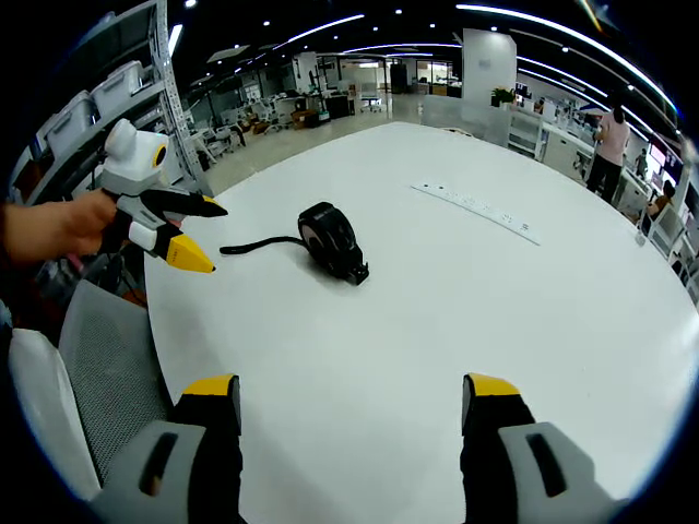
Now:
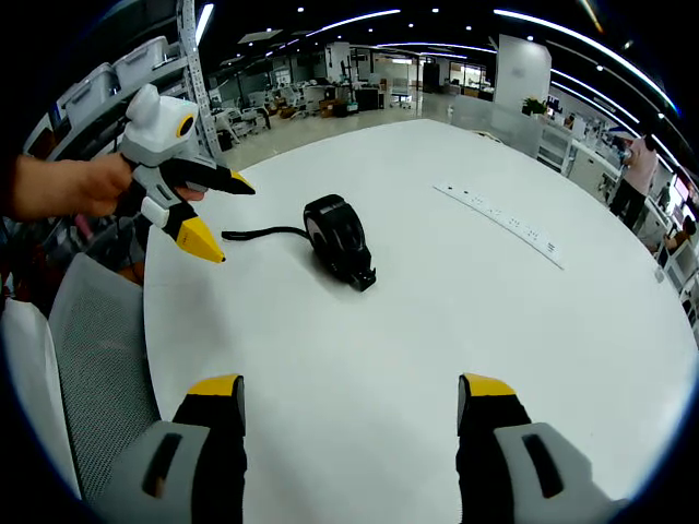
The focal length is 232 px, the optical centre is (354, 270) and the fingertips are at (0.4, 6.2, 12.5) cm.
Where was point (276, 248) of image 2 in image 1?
[275, 256]
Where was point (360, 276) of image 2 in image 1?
[355, 271]
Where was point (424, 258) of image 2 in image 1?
[410, 251]
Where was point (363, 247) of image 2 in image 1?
[354, 245]
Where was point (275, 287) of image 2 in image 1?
[279, 291]
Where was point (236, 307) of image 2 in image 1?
[243, 313]
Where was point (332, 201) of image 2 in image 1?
[323, 208]
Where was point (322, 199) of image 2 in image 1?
[314, 207]
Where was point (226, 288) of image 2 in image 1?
[231, 298]
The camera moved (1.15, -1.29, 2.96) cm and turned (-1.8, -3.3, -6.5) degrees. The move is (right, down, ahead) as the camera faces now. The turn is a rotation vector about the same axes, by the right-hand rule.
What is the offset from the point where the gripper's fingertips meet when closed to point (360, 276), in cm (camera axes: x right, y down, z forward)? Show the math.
Match in image 1: (355, 271)
Lens distortion: small
With the camera's turn undone = (355, 271) rotated by (1.8, 3.3, 6.5) degrees = (369, 265)
Parallax in y = 265 - 276 = -11 px
Pixels from centre = 265 - 270 = -5 px
Depth = (focal length × move down - pixels from centre × move ahead) / parallax = (232 × (-1.29) - (-5) × 2.96) / (-11) = (-299.28 - (-14.8)) / (-11) = -284.48 / (-11) = 25.9 cm
Right of the camera = (x - centre x) × depth / focal length = (360 - 354) × 25.9 / 232 = 0.7 cm
Down from the camera = (y - centre y) × depth / focal length = (276 - 270) × 25.9 / 232 = 0.7 cm
Offset = (right, down, depth) - fingertips = (0.7, 0.7, 25.9) - (0.4, 6.2, 12.5) = (0.3, -5.5, 13.4) cm
Would closing now pinch that exact spot? no
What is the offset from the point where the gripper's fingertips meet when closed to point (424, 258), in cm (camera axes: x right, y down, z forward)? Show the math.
Match in image 1: (410, 251)
Lens distortion: small
With the camera's turn undone = (410, 251) rotated by (1.8, 3.3, 6.5) degrees = (427, 251)
Parallax in y = 251 - 258 = -7 px, too small to triangulate
Depth ≈ 29.7 cm
Right of the camera ≈ 9.3 cm
Down from the camera ≈ -1.6 cm
Offset = (right, down, depth) - fingertips = (9.3, -1.6, 29.7) - (0.4, 6.2, 12.5) = (8.9, -7.8, 17.2) cm
Would closing now pinch that exact spot? no
